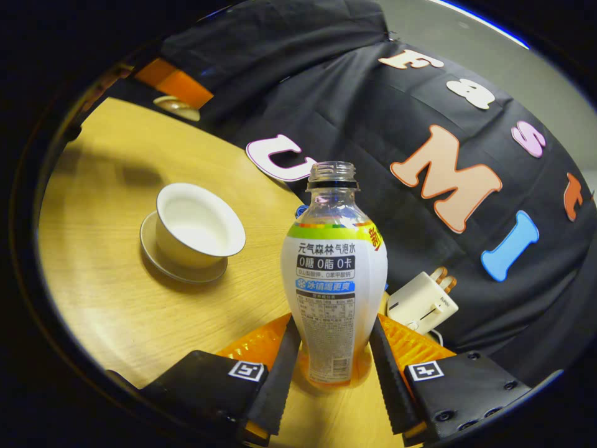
Am I right that the point at (357, 90) is closer to the camera than the point at (273, 292), or not? Answer yes or no.
=> No
Could you tell me how far apart the point at (485, 310) and the point at (273, 292) really are, in cm?
=> Best guess: 78.9 cm.
how far away is the point at (357, 90) from the point at (476, 186)
Report lengths in cm.
=> 73.1 cm
What's the camera depth reading for the point at (337, 111), in cm?
=> Maybe 78.5 cm.
Check whether the distance from the camera to the point at (476, 186) exceeds 24 cm. Answer yes or no.
=> Yes
in the picture how much farther away the point at (336, 151) is than the point at (326, 287)
Report lengths in cm.
=> Estimated 70.6 cm.
If you measured straight from the point at (326, 287) to the point at (336, 151) with a ruler, what would you get, in cm?
=> About 81.7 cm, straight-line.
Where along the depth axis is the point at (485, 310), counting from the camera, in cm?
=> Close to 43.4 cm.
